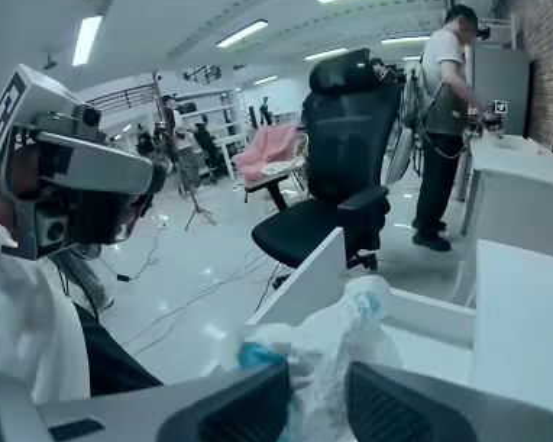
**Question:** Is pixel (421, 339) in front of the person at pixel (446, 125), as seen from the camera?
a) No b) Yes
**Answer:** b) Yes

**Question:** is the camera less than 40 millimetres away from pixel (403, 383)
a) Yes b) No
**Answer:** b) No

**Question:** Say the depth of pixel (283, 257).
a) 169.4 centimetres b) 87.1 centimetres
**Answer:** b) 87.1 centimetres

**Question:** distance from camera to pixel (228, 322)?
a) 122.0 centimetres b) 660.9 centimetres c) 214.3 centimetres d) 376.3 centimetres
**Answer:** a) 122.0 centimetres

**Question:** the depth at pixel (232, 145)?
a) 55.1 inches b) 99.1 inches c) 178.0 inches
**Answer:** c) 178.0 inches

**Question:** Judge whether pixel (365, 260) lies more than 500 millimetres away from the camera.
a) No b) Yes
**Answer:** b) Yes

